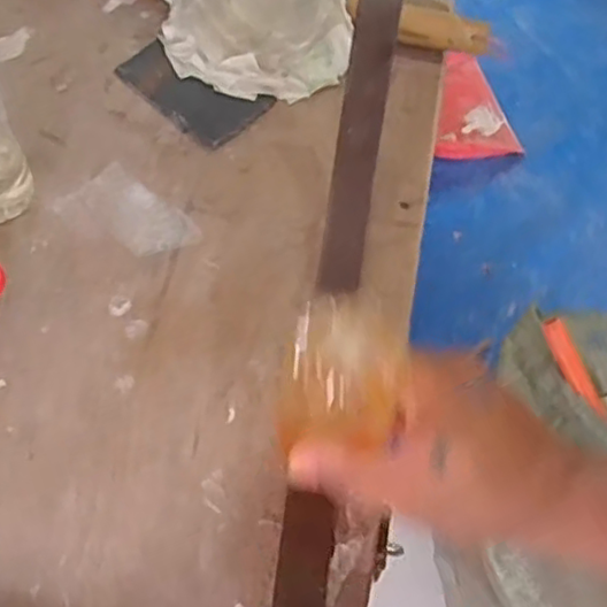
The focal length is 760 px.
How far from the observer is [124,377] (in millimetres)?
482

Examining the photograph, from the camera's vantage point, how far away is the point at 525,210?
4.896 feet

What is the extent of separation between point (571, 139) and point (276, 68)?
47.73 inches

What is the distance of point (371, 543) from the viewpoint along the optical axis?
44.9 cm

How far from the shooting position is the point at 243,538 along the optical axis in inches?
17.40

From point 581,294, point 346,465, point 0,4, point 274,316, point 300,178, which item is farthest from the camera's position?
point 581,294

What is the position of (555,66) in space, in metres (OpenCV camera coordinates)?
(0.562, -0.530, 1.710)

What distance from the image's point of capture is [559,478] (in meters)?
0.330

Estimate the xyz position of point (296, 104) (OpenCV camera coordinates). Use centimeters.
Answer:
(-0.6, -15.6, 59.2)

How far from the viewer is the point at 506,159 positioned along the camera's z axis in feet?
4.984

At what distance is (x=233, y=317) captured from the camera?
1.668 feet

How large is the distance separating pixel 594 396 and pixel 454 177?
0.831 meters

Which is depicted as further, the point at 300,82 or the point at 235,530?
the point at 300,82

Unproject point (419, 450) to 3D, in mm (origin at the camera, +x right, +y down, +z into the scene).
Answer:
(53, 67, 348)

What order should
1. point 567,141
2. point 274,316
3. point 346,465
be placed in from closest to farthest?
1. point 346,465
2. point 274,316
3. point 567,141

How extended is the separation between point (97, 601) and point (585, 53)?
1.668 metres

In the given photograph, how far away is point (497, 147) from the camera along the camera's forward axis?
4.988ft

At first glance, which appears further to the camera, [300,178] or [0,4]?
[0,4]

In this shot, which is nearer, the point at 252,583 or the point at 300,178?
the point at 252,583

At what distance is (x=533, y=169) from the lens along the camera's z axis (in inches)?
59.94

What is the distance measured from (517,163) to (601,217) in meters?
0.192

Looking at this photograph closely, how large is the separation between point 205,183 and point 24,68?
180 mm

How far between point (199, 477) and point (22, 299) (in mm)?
173
